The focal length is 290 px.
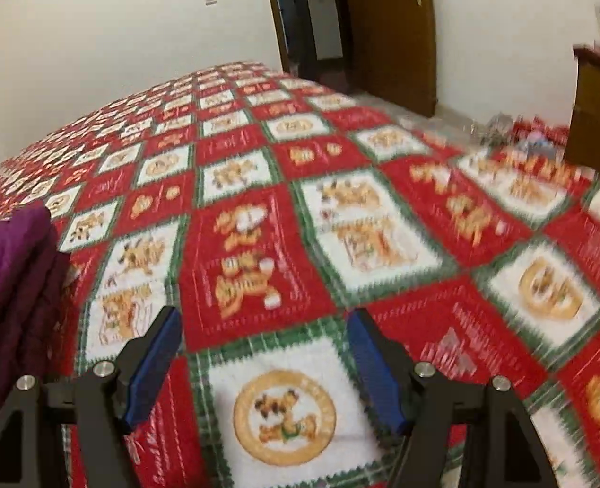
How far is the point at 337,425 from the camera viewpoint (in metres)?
0.120

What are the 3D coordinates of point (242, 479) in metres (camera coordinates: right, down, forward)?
(-0.022, 0.112, 0.102)

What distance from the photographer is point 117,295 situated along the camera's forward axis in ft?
0.634

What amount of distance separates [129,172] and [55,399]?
1.274ft

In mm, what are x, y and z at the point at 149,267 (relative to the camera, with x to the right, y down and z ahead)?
(-122, 20, 212)

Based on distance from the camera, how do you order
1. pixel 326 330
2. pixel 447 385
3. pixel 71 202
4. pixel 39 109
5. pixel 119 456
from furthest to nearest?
1. pixel 39 109
2. pixel 71 202
3. pixel 326 330
4. pixel 447 385
5. pixel 119 456

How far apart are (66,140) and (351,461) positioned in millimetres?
1040

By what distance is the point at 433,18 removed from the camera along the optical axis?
1.355 meters

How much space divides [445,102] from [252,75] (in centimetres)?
164.7

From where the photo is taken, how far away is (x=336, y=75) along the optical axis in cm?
322.4

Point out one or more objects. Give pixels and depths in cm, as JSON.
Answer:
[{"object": "bed", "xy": [317, 179], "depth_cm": 27.6}]

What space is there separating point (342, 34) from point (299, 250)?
428.5cm

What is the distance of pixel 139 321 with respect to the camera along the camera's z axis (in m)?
0.175

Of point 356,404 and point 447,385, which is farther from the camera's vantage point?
point 356,404

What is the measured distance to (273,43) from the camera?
181.9 centimetres

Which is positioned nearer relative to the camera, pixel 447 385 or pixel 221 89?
pixel 447 385

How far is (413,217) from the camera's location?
0.726 ft

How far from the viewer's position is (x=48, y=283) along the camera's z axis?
171 mm
